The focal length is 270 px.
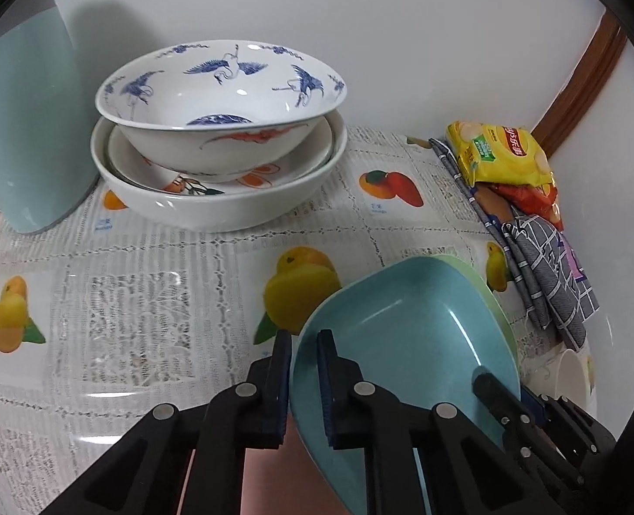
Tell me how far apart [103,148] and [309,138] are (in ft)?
0.51

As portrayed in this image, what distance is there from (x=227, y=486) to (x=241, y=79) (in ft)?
0.95

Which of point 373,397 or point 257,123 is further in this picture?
point 257,123

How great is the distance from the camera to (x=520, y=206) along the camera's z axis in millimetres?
357

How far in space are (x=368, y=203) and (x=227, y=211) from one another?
0.15 metres

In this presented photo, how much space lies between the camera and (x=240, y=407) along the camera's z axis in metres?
0.07

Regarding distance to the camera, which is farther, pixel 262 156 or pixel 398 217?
pixel 398 217

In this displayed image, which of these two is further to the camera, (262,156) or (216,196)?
(262,156)

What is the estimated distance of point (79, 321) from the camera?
125mm

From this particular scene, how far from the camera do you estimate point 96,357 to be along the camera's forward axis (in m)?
0.12

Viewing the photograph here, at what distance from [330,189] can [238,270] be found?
12.2 centimetres

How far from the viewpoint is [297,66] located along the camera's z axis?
198mm

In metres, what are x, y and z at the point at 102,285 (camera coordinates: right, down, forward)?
(-0.150, 0.018, 0.143)

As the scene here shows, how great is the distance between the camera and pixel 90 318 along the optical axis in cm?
12.9

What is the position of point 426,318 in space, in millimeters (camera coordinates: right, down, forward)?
(70, 38, 159)

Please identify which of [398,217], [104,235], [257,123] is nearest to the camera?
[257,123]

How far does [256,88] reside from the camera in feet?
0.71

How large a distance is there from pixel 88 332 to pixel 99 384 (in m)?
0.04

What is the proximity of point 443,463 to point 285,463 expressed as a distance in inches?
4.26

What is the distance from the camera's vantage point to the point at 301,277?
0.600 ft

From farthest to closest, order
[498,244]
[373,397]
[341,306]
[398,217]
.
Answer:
[498,244] → [398,217] → [341,306] → [373,397]

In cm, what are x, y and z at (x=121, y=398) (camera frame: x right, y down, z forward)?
(-11.8, 8.4, 11.3)
